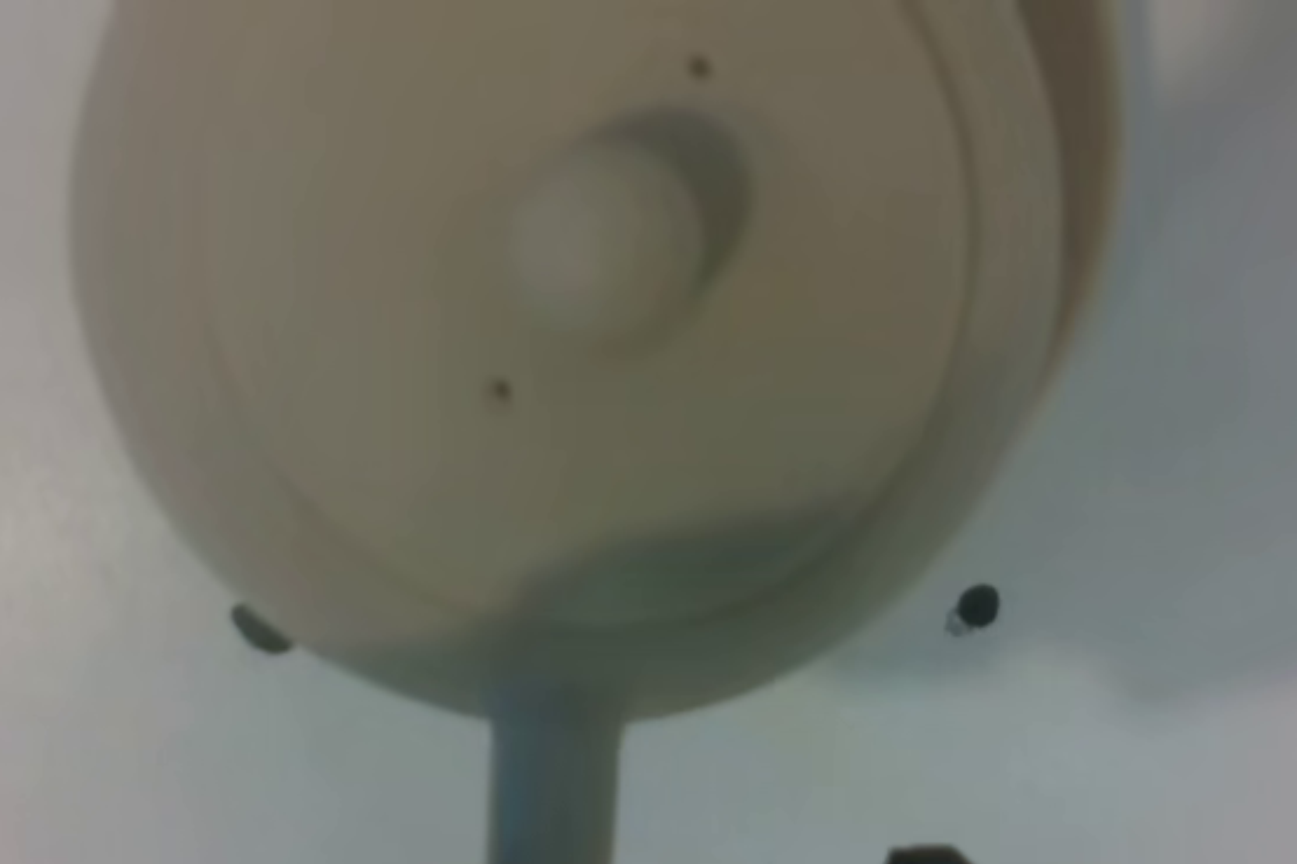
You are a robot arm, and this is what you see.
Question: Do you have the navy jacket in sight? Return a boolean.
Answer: false

Question: Point to the lid knob, then give the depth in m. (Use "absent" if it's out of view.)
Answer: (607, 223), 0.161 m

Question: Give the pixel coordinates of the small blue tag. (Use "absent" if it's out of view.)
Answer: absent

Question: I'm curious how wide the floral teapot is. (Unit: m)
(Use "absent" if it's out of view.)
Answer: absent

